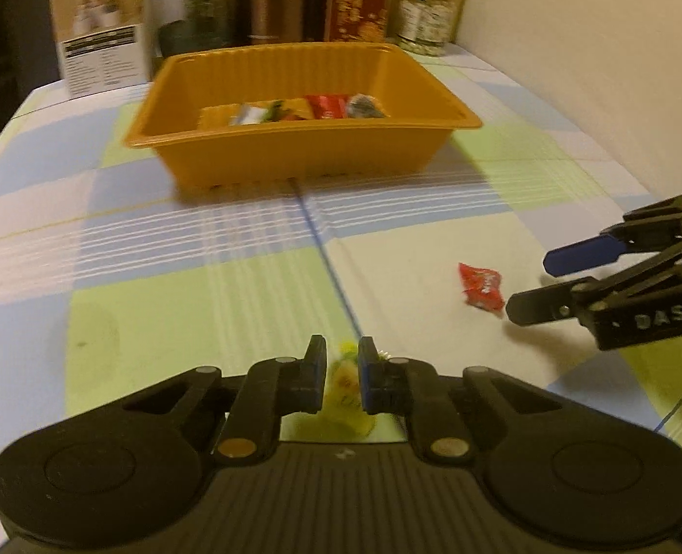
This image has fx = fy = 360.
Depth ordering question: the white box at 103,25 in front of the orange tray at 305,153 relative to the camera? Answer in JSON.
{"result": false}
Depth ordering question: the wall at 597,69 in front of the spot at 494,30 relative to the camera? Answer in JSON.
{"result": true}
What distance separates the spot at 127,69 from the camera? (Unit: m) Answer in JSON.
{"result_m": 0.380}
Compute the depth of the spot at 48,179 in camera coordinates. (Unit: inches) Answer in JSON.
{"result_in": 10.4}
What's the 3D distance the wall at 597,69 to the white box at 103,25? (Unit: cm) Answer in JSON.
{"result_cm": 71.1}
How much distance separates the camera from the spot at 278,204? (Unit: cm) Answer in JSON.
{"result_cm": 27.3}
